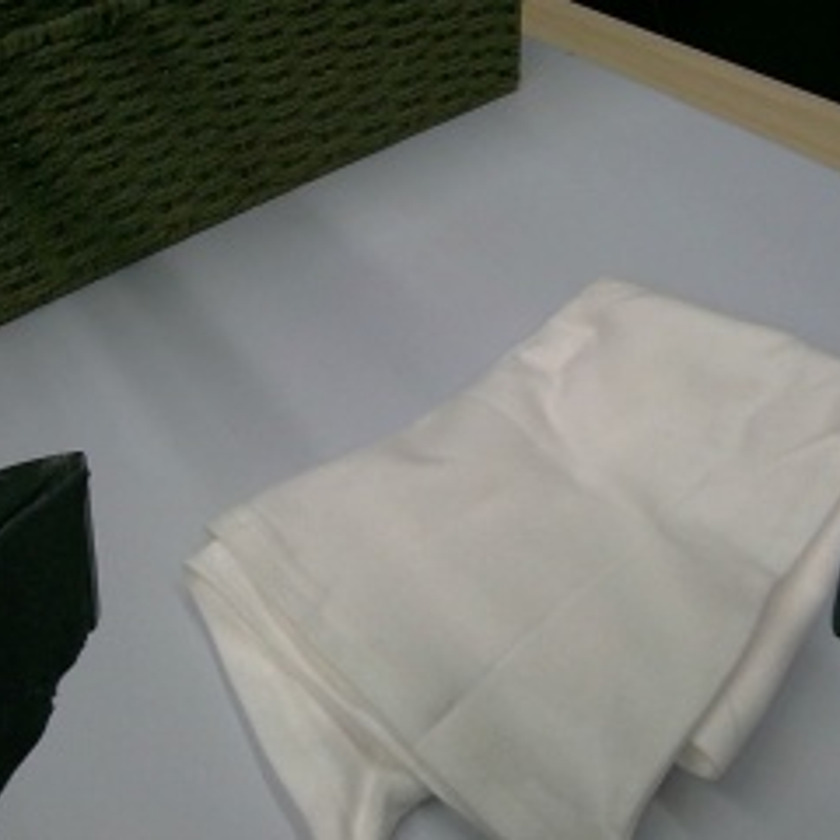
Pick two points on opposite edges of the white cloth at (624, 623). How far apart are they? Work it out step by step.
Physical size ≈ 14.7 cm
Opposite edges: (476, 386), (717, 772)
Apparent size = √((717 − 476)² + (772 − 386)²) = 455 px
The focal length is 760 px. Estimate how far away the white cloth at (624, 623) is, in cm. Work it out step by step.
Depth = focal length × physical size ÷ apparent size = 760 × 14.7 ÷ 455 = 24.6 cm
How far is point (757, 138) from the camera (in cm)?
41.8
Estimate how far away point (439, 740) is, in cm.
21.2
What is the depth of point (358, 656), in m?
0.230
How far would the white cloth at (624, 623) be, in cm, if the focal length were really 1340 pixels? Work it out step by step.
Depth = focal length × physical size ÷ apparent size = 1340 × 14.7 ÷ 455 = 43.3 cm
